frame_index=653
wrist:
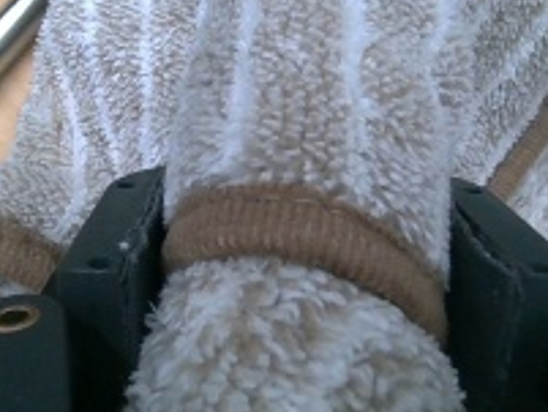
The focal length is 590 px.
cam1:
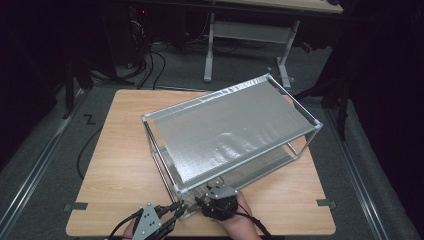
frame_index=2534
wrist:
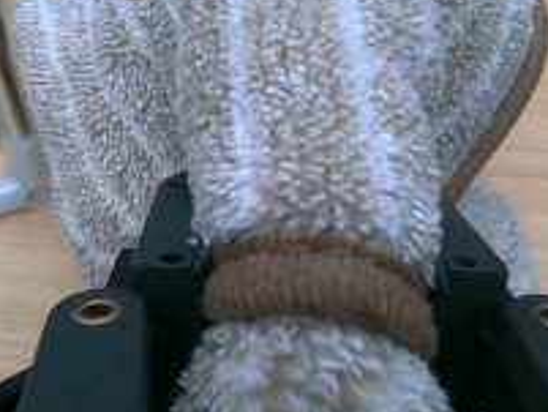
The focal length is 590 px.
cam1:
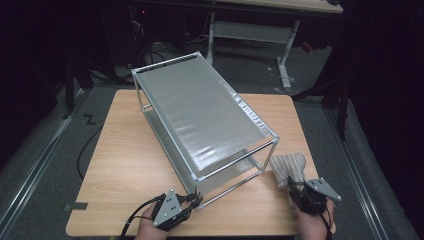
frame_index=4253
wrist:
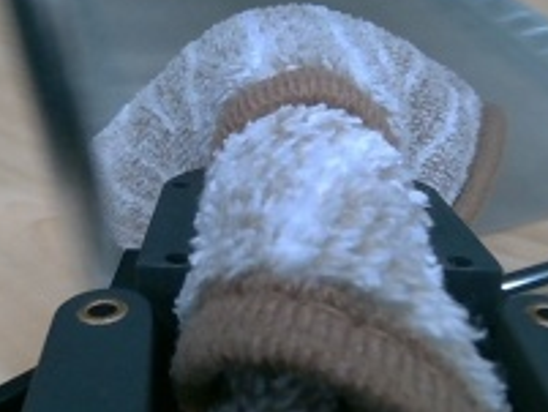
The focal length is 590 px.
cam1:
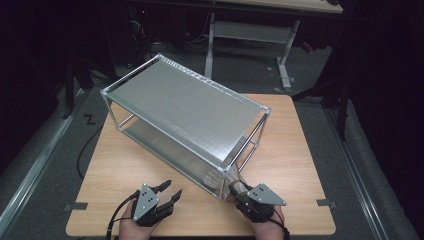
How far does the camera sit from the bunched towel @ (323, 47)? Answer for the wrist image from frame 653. About 8.9 centimetres.
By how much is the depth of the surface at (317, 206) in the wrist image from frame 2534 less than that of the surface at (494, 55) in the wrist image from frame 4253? 24.1 centimetres.
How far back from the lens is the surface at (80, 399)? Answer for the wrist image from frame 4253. About 5.9 centimetres.
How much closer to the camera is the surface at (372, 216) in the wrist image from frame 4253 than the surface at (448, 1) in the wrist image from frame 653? 2.5 centimetres.
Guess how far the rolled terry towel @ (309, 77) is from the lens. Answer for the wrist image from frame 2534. About 8.7 centimetres.
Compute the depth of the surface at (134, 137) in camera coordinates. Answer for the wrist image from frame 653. About 10.4 centimetres.
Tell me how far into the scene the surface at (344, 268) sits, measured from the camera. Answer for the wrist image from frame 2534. About 7.4 centimetres.
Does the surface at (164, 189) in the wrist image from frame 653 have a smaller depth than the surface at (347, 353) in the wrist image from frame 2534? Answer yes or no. No.
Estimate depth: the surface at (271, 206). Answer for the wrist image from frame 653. About 7.6 centimetres.
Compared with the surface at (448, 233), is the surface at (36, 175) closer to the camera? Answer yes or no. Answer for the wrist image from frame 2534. No.
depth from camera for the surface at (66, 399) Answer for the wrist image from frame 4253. About 5.8 centimetres.
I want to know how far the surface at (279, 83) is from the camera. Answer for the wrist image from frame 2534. About 8.7 centimetres.
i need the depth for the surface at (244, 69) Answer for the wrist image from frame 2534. About 9.0 centimetres.
